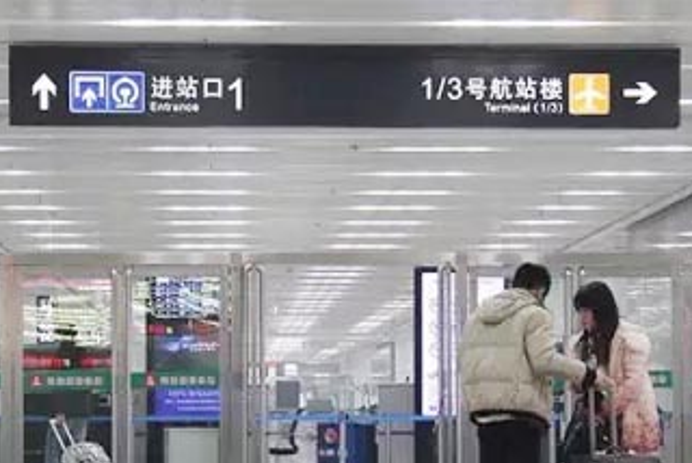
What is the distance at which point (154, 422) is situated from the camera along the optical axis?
17988mm

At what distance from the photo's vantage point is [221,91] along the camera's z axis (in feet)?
52.3

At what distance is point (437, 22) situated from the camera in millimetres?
16100

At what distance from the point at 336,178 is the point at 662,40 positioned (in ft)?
33.3

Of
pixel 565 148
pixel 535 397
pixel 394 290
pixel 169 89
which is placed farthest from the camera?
pixel 394 290

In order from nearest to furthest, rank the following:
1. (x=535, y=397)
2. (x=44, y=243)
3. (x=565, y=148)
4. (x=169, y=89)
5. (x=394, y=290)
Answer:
1. (x=535, y=397)
2. (x=169, y=89)
3. (x=565, y=148)
4. (x=44, y=243)
5. (x=394, y=290)

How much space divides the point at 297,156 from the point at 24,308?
22.6 feet

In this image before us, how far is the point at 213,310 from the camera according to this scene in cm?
1807

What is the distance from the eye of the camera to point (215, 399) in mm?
17998

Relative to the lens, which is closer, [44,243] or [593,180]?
[593,180]

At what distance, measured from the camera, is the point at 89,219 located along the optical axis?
3246cm

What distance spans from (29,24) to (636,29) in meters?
4.76

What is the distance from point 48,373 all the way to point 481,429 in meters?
9.18

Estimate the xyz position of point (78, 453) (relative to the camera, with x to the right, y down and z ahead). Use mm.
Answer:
(-2313, 1920, 17882)

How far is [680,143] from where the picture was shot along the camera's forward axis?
23.4 meters

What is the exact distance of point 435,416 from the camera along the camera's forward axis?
19643 mm

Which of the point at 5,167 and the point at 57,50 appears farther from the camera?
the point at 5,167

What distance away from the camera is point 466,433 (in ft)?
57.8

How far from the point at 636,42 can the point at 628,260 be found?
2.16 meters

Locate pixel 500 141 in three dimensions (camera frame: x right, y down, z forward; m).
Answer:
(1.70, -0.99, 22.85)

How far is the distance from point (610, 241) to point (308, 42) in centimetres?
1913

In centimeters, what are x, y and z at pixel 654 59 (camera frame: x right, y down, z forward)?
(246, -137, 1659)

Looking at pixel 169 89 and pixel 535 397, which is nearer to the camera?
pixel 535 397
